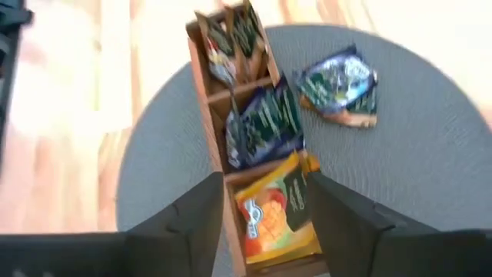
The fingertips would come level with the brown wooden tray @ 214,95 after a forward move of 0.137 meters.
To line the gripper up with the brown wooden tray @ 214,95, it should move 0.039 meters to the left and 0.012 meters up.
